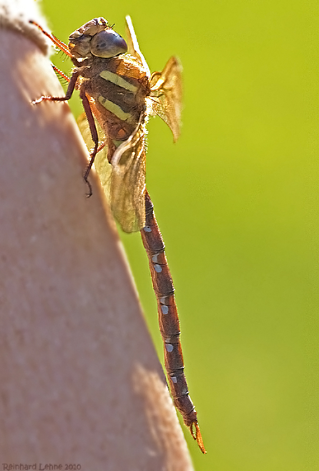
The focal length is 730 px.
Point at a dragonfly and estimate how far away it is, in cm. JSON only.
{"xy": [124, 157], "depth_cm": 11.4}
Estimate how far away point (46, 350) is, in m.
0.08
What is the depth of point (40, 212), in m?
0.09
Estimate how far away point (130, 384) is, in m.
0.09
